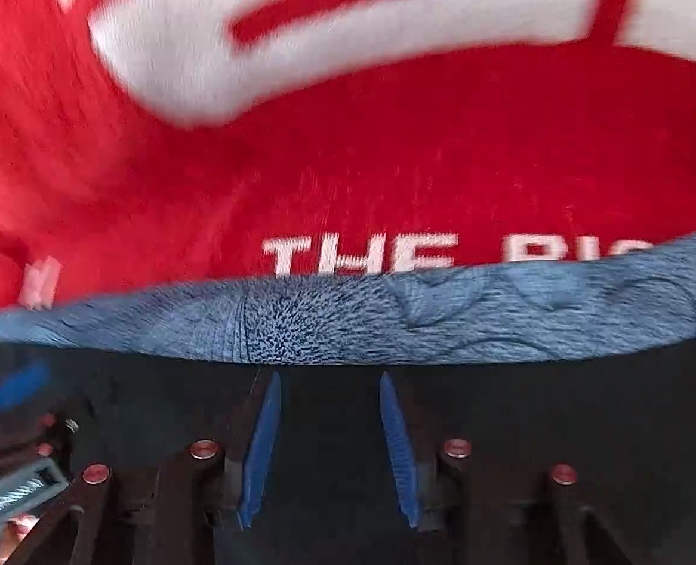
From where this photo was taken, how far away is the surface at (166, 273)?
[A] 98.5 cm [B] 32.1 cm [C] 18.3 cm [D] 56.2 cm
C
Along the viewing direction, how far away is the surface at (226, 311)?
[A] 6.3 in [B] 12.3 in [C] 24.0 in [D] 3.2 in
A
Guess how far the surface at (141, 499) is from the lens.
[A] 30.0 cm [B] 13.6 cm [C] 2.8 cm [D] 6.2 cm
D
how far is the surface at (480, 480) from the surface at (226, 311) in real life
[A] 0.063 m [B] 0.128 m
B
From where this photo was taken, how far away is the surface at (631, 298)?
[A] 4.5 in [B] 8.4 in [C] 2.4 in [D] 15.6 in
A
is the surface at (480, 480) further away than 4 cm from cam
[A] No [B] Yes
B
